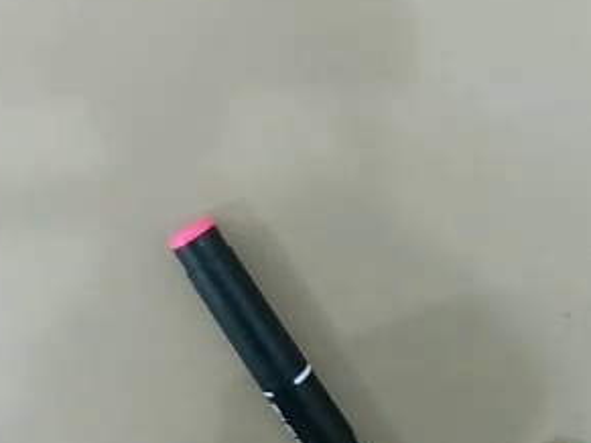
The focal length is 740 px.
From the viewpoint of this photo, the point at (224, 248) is 12.9 cm away.
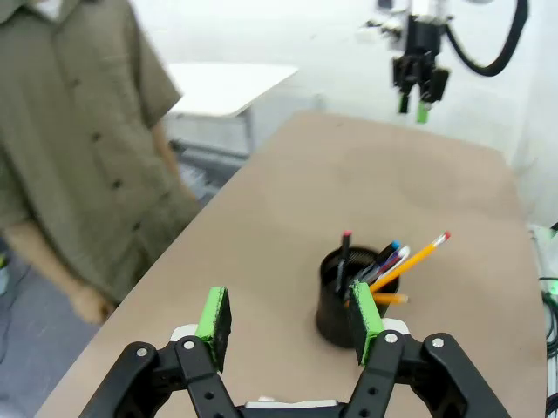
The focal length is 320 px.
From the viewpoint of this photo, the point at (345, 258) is 32.0 cm away.
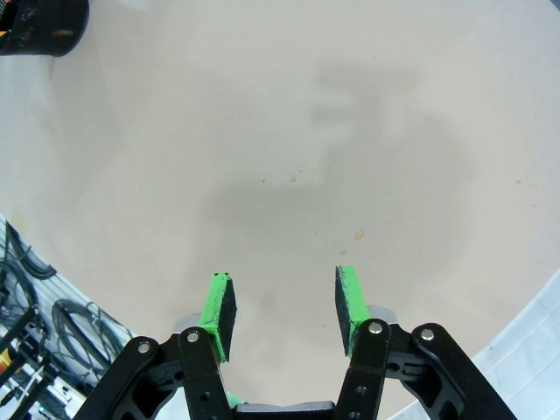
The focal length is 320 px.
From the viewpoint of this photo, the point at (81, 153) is 29.7 cm away.
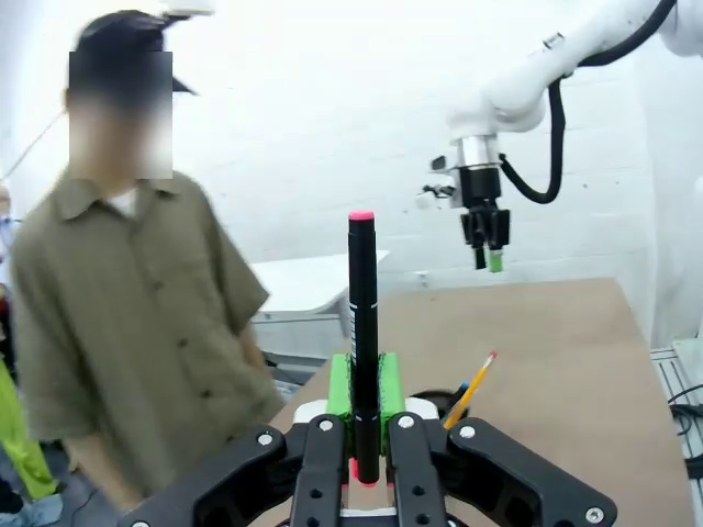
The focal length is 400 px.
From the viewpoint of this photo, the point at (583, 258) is 161.0 cm away.
